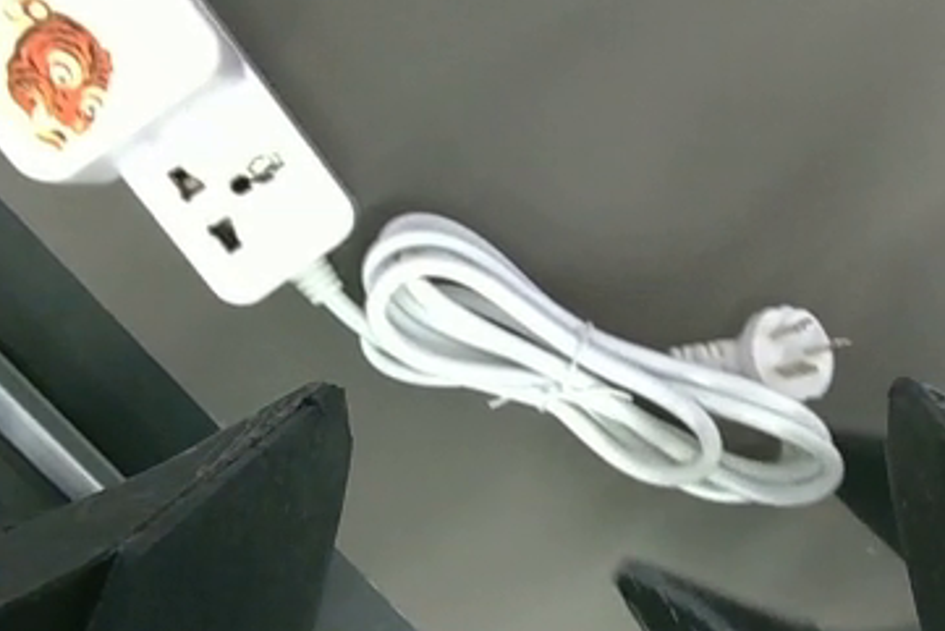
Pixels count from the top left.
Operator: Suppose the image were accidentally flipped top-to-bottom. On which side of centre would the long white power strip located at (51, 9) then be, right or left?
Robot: Left
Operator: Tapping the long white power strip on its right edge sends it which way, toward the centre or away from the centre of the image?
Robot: Away from the centre
